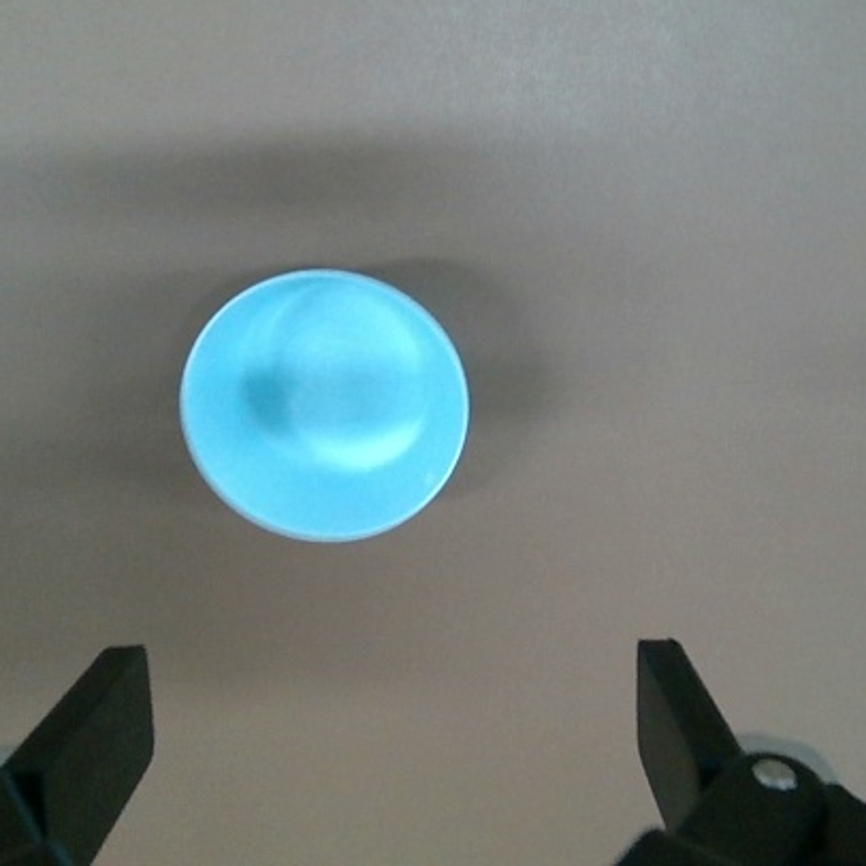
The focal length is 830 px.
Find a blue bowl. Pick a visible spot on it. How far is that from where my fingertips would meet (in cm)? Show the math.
Where the fingertips would meet: at (394, 657), depth ≈ 16.4 cm
Blue bowl: at (323, 397), depth ≈ 39.2 cm
Ahead = object depth − fingertip depth = 39.2 − 16.4 = 22.8 cm
Right of the fingertips ≈ -4.9 cm
Down from the fingertips ≈ -4.1 cm
Total distance = √(ahead² + right² + down²) = √(22.8² + (-4.9)² + (-4.1)²) = 23.7 cm
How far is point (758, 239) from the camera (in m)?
0.37
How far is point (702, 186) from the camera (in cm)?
36.6
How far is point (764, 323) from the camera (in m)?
0.38
